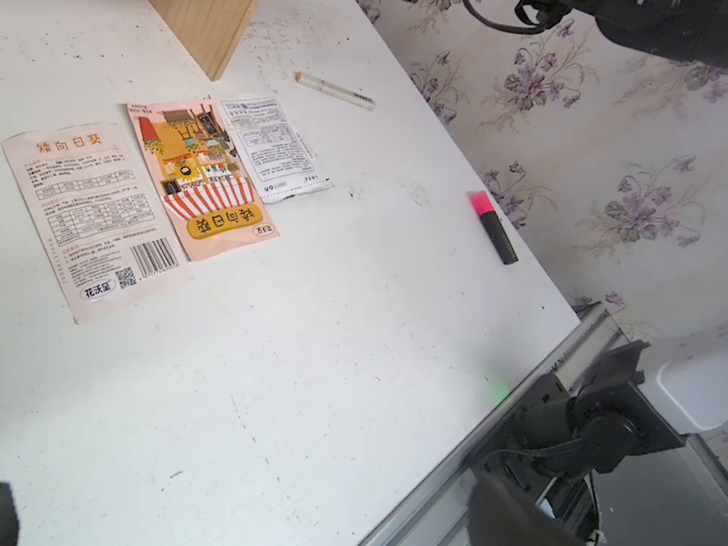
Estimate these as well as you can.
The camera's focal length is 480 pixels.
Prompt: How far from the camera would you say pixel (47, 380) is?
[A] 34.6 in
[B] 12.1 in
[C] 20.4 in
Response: B

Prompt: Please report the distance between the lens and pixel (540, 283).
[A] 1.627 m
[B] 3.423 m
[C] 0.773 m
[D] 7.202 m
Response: C

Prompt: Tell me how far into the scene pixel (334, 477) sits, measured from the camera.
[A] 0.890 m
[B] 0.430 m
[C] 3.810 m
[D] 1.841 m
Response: B

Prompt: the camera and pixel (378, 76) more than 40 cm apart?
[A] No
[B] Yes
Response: B

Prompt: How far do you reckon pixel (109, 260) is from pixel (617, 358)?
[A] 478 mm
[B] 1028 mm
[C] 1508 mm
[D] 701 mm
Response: A

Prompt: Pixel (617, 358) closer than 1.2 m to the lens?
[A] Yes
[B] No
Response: A

